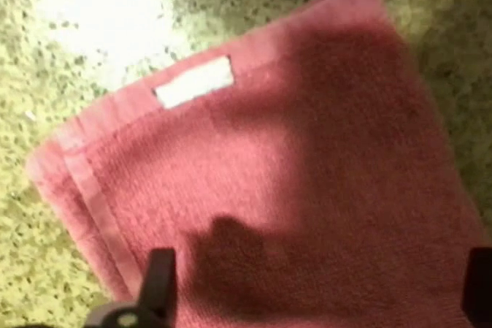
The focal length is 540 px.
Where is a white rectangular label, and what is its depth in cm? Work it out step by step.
Position in the image: (195, 82)
Edge pixels: (156, 97), (231, 68)
Apparent size = √((231 − 156)² + (97 − 68)²) = 80 px
True size ≈ 3.0 cm
Depth = focal length × true size / apparent size = 540 × 3.0 / 80 = 20.2 cm
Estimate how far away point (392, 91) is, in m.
0.202
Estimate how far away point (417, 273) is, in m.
0.221
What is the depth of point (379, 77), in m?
0.201
